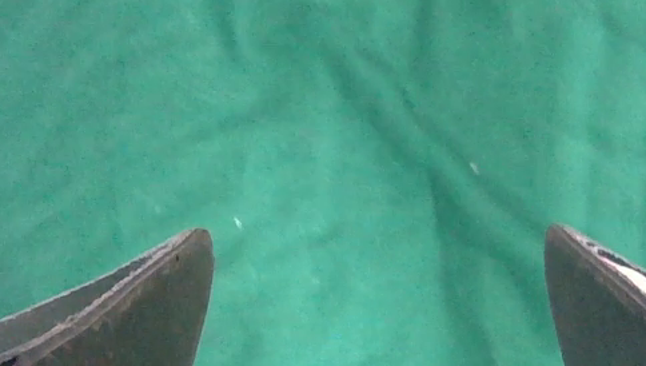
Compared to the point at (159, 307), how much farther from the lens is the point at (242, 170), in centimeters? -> 18.8
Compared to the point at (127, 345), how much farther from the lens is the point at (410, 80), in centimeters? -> 18.9
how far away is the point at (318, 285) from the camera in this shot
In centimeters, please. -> 31.3
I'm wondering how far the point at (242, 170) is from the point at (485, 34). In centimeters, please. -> 14.3
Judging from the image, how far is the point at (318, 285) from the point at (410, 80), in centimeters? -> 11.9
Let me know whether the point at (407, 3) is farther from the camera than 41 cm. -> No
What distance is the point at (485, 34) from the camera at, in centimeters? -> 28.6
